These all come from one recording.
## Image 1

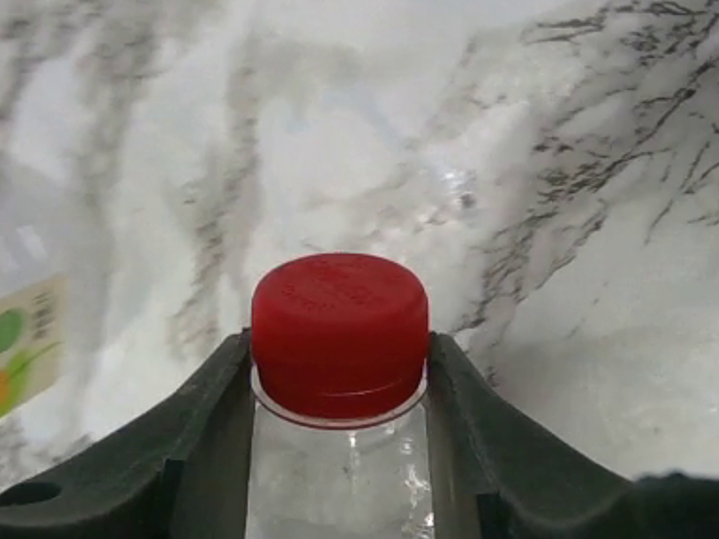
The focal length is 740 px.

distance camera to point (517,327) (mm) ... 223
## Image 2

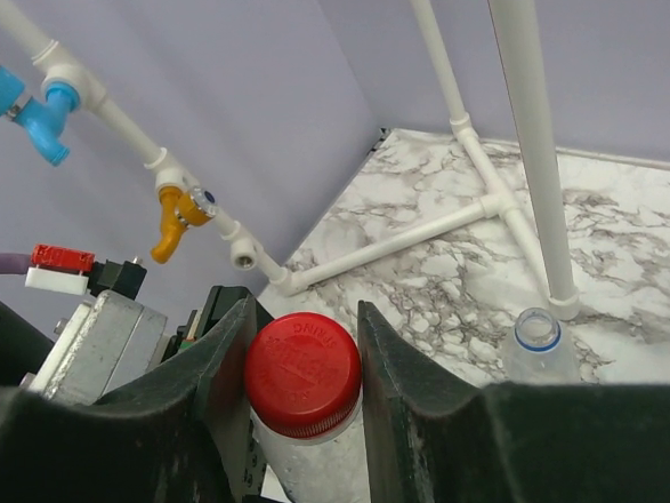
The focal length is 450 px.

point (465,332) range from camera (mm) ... 588
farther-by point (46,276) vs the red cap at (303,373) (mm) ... 35
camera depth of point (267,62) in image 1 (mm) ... 230
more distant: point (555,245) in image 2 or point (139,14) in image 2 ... point (139,14) in image 2
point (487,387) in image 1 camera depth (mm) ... 112
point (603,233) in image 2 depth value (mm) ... 584
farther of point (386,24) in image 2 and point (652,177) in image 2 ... point (386,24) in image 2
